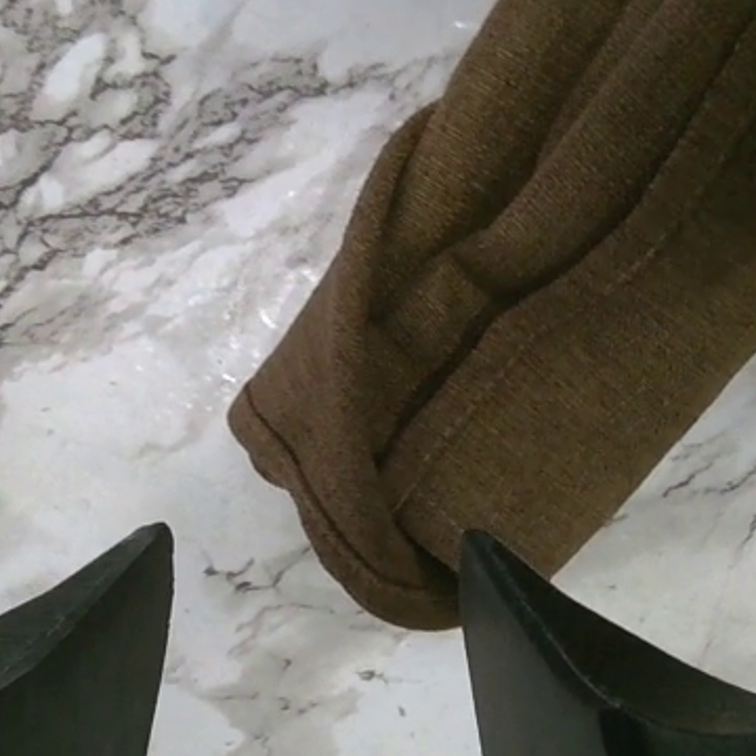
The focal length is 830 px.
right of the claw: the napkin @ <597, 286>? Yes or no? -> yes
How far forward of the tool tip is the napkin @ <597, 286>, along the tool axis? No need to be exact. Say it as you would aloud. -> four centimetres
